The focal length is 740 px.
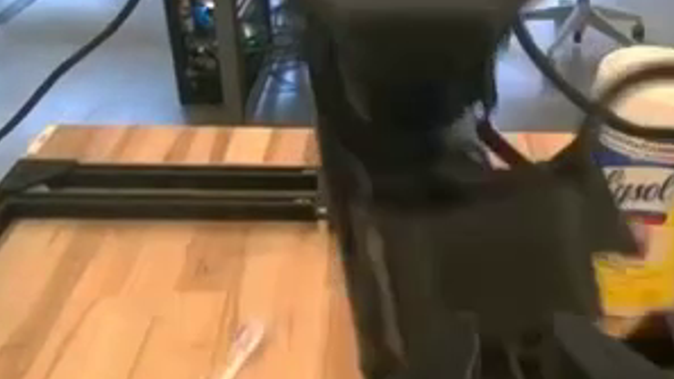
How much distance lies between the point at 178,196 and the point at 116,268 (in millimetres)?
106

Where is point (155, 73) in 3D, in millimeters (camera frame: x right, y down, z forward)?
(-721, -468, 3132)

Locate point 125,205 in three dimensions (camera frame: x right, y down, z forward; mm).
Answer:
(-207, 16, 774)

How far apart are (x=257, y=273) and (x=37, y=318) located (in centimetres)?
18.4

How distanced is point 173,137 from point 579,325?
840 mm

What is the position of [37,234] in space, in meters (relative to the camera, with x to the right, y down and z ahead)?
(-0.285, 0.044, 0.760)

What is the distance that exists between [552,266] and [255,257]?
1.817 ft

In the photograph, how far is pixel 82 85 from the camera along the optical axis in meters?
3.078

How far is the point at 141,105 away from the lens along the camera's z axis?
114.17 inches

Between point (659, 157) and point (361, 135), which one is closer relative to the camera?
point (361, 135)

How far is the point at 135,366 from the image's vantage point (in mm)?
605

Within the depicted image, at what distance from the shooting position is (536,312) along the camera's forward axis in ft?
0.577

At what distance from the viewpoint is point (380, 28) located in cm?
17.0

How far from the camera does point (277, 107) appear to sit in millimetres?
2530

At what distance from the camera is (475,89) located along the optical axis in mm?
199

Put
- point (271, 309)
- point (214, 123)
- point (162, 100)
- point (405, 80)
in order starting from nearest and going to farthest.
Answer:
point (405, 80) → point (271, 309) → point (214, 123) → point (162, 100)

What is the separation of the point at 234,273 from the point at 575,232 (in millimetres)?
545

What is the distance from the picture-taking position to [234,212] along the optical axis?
2.510 ft

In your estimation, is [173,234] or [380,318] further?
[173,234]

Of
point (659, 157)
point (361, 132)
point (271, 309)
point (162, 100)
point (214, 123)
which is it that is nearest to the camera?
point (361, 132)

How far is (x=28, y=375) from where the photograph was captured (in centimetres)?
60.3

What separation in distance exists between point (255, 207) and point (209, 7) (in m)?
1.958
